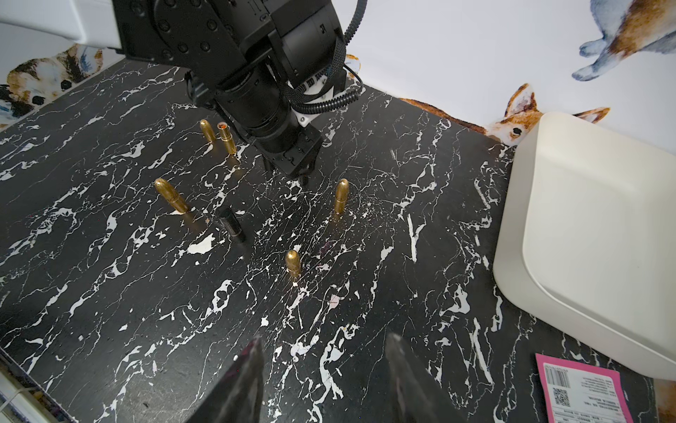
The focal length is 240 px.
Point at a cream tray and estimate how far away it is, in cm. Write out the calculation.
Pixel: (585, 219)
Edges: (584, 121), (584, 343)
Apparent size = 343 - 121 = 222 px
Actual size ≈ 36.0 cm
Distance from the camera = focal length · actual size / apparent size = 240 · 36.0 / 222 = 38.9 cm
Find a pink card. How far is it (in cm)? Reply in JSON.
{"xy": [581, 392], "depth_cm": 30.4}
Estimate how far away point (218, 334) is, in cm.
31.2
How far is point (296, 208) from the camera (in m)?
0.405
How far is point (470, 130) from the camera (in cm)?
51.5
